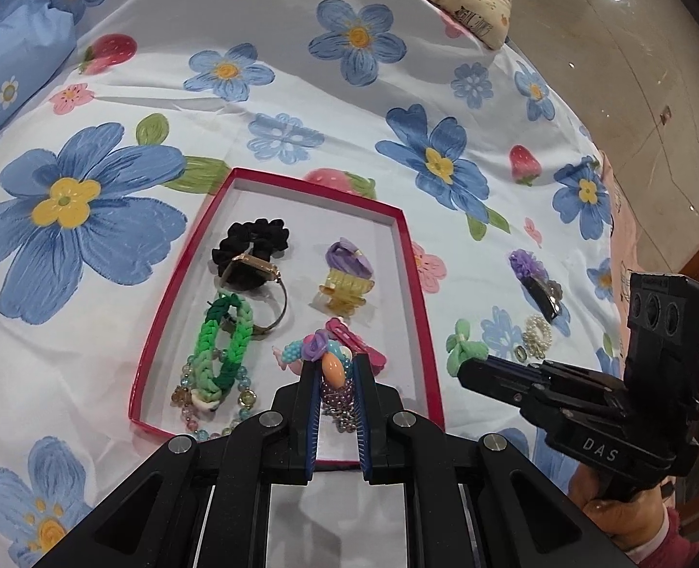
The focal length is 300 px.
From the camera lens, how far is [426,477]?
0.189 ft

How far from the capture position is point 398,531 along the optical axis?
14.0 centimetres

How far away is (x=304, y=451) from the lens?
71mm

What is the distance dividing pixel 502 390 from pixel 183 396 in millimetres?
198

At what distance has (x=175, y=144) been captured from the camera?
29.9cm

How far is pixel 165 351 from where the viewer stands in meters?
0.178

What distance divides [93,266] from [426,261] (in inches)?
14.21

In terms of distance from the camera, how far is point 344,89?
17.71 inches

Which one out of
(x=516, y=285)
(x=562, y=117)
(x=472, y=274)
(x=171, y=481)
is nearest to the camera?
(x=171, y=481)

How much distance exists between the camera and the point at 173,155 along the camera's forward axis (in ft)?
0.945

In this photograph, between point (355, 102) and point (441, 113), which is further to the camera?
point (441, 113)

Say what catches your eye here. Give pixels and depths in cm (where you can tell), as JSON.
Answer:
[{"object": "shallow red-rimmed cardboard tray", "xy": [420, 307], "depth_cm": 27.2}, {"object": "pastel beaded bracelet", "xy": [323, 355]}]

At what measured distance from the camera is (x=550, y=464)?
230 millimetres

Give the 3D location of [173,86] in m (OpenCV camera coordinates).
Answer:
(-0.263, -0.303, 0.321)

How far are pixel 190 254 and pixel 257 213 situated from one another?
0.340 feet

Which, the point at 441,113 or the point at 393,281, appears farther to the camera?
the point at 441,113

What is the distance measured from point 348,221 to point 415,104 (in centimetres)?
33.7

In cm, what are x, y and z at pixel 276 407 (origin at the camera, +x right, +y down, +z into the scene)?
(-2.3, 3.9, 8.7)
